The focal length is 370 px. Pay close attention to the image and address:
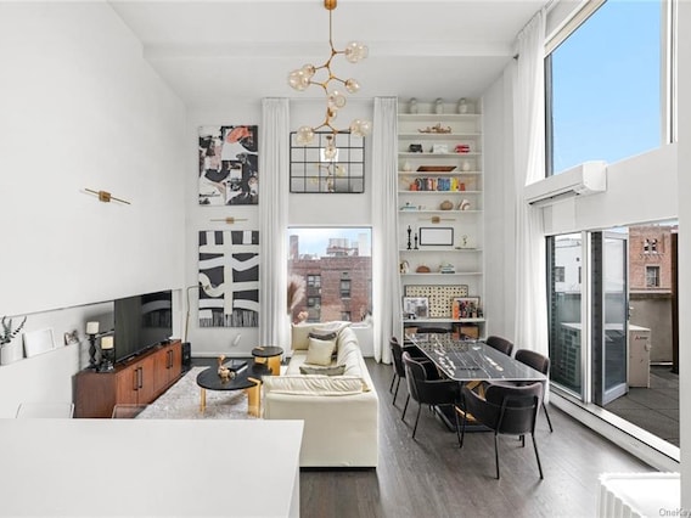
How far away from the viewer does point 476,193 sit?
644 cm

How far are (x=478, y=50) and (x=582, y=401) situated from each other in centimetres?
452

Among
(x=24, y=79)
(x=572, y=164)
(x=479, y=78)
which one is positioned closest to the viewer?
(x=24, y=79)

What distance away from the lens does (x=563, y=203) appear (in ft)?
14.0

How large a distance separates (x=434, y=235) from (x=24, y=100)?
555cm

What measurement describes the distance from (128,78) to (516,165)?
5.00 meters

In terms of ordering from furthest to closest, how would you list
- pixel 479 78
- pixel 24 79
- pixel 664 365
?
pixel 479 78, pixel 664 365, pixel 24 79

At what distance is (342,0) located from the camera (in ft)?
13.8

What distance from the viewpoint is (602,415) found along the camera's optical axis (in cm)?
372

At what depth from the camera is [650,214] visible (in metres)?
3.14

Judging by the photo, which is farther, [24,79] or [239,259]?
[239,259]

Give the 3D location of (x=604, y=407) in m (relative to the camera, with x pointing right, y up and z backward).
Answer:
(2.57, -1.49, -3.83)

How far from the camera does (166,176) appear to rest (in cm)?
553

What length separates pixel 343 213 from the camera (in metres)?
6.50

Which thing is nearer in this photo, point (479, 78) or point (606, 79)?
point (606, 79)

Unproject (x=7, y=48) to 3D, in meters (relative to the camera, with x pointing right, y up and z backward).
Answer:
(-2.51, 1.57, -2.64)

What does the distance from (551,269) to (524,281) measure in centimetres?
37

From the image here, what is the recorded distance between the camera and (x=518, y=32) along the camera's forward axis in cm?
490

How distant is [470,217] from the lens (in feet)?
21.5

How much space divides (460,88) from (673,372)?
4739 mm

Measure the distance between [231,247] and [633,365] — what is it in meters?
5.59

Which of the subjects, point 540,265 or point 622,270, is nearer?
point 622,270

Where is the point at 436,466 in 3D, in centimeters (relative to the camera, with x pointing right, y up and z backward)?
(72, -167, -302)
